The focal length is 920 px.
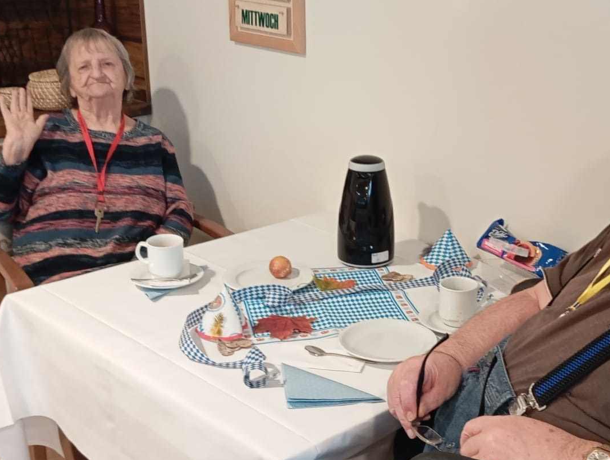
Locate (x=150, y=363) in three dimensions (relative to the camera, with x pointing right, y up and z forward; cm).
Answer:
(-26, -23, 161)

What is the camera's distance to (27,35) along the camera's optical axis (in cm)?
319

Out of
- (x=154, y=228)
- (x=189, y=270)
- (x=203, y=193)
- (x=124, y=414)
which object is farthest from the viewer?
(x=203, y=193)

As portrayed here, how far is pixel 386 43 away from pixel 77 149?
86 cm

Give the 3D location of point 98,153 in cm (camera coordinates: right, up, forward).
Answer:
(-54, 20, 250)

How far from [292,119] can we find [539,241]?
85 centimetres

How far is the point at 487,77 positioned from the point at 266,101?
0.80 meters

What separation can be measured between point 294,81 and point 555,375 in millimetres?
1423

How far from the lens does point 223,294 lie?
173 centimetres

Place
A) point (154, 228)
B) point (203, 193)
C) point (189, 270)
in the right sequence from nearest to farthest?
point (189, 270) → point (154, 228) → point (203, 193)

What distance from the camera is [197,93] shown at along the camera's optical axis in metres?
2.87

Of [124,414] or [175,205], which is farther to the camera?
[175,205]

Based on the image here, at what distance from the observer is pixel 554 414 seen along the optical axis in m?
1.30

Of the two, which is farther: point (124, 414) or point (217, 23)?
point (217, 23)

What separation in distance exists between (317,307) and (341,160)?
2.36 feet

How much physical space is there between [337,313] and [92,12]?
1767mm

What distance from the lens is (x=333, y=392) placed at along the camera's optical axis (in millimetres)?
1490

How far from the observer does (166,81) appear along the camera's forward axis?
2989mm

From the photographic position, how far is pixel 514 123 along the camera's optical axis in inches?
78.2

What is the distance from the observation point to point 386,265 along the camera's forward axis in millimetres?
2077

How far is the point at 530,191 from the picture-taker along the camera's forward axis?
199cm

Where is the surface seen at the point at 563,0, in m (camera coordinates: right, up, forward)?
(0.52, 0.46, 1.82)

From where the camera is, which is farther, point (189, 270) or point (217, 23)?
point (217, 23)
